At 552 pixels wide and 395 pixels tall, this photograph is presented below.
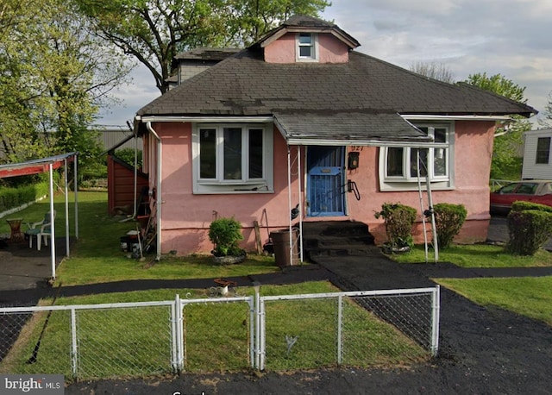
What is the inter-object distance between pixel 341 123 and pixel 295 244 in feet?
10.1

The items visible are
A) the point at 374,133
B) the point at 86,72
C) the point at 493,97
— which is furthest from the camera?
the point at 86,72

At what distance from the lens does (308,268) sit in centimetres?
970

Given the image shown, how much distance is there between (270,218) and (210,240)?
167 cm

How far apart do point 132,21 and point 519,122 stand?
2930 cm

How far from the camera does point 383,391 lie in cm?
455

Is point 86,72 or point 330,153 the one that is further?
point 86,72

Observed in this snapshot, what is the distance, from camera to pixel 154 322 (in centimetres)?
639

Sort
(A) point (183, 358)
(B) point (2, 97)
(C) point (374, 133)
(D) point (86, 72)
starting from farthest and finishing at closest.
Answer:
(D) point (86, 72) → (B) point (2, 97) → (C) point (374, 133) → (A) point (183, 358)

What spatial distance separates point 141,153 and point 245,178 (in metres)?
28.2

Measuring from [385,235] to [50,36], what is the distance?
793 inches

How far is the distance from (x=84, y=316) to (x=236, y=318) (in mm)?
2274

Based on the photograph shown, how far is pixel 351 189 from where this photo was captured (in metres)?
12.1

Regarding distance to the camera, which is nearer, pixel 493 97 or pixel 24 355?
pixel 24 355

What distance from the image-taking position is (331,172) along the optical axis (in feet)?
39.5

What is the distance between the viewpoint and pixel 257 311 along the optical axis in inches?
190

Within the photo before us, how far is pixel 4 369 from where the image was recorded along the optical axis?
4.97m

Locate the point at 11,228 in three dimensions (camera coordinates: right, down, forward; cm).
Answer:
(-785, 93, 1339)

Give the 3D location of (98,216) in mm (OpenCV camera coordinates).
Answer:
(-7759, 812, 19750)

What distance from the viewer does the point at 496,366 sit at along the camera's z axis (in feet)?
17.0

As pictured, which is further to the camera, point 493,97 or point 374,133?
point 493,97

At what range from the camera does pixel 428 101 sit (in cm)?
1225

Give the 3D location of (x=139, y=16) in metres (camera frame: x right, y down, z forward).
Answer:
(-9.17, -12.13, 30.28)
